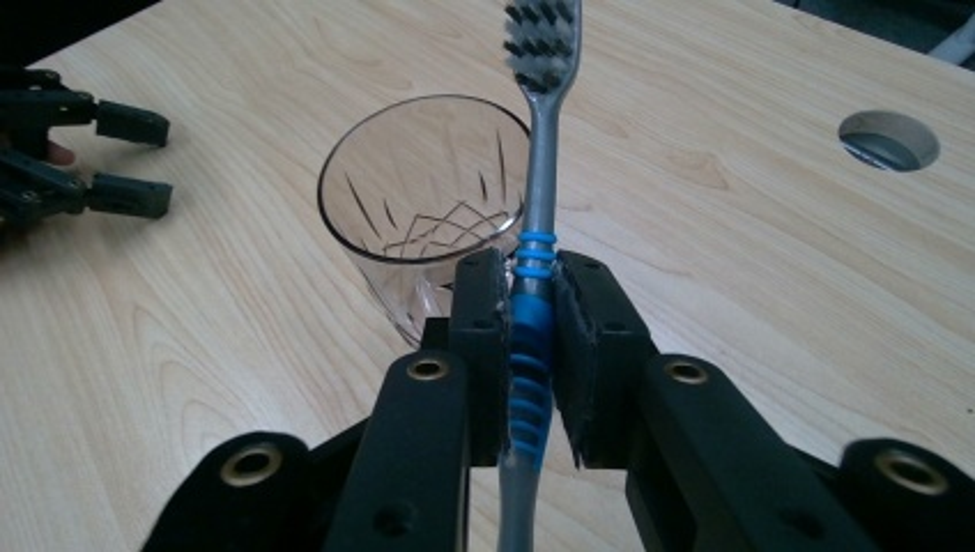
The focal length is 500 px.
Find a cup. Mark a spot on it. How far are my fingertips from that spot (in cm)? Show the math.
Where the fingertips would meet: at (526, 305), depth ≈ 11.2 cm
Cup: at (421, 180), depth ≈ 22.2 cm
Ahead = object depth − fingertip depth = 22.2 − 11.2 = 11.0 cm
Right of the fingertips ≈ -3.8 cm
Down from the fingertips ≈ -4.9 cm
Straight-line distance = √(ahead² + right² + down²) = √(11.0² + (-3.8)² + (-4.9)²) = 12.6 cm
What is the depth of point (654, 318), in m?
0.241
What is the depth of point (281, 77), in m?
0.381
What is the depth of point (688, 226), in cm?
26.8
